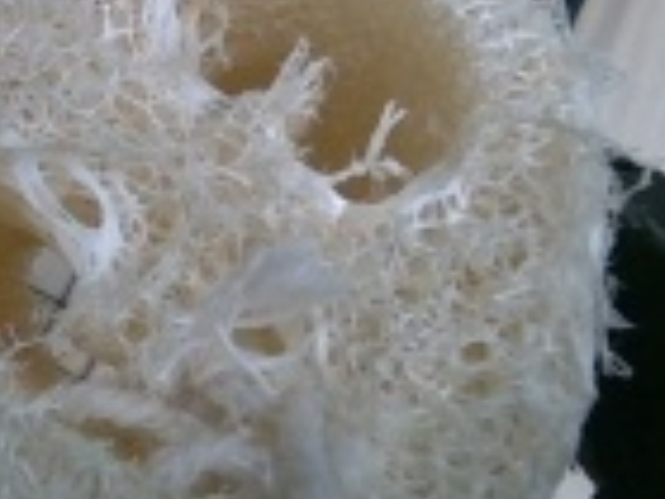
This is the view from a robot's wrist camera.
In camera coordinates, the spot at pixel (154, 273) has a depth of 0.069 m.
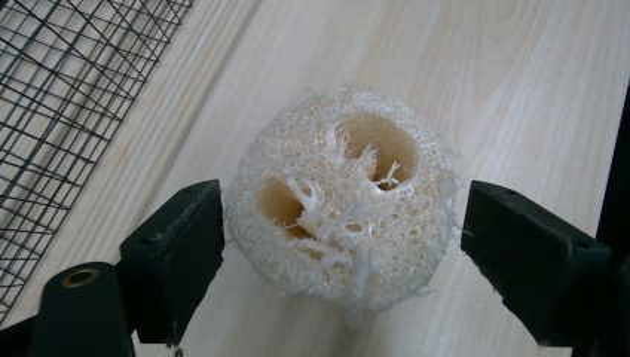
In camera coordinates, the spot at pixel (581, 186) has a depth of 0.159 m.
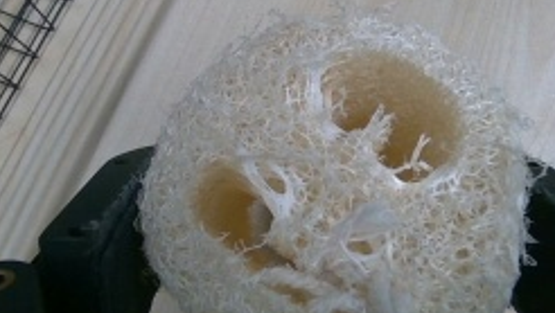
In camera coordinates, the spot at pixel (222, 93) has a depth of 0.076 m.
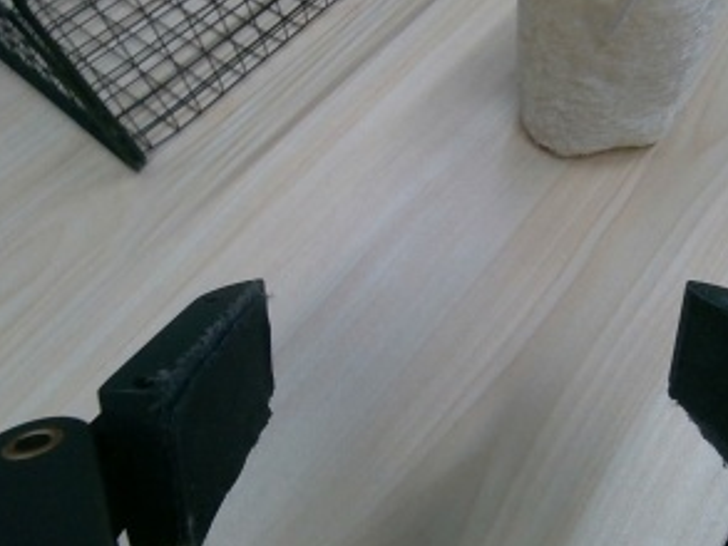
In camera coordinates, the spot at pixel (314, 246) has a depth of 0.207 m.
